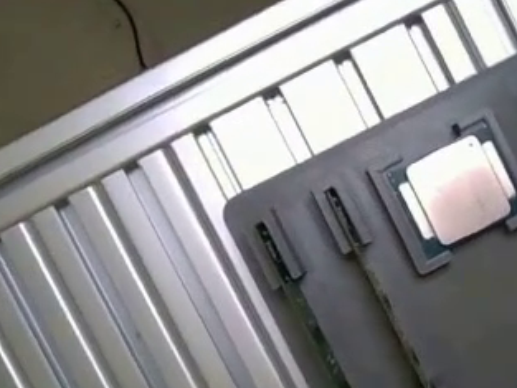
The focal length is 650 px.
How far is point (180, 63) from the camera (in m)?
0.323
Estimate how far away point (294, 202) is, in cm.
32.0
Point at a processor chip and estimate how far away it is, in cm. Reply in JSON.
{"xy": [458, 189], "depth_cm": 30.4}
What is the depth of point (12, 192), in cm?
32.8
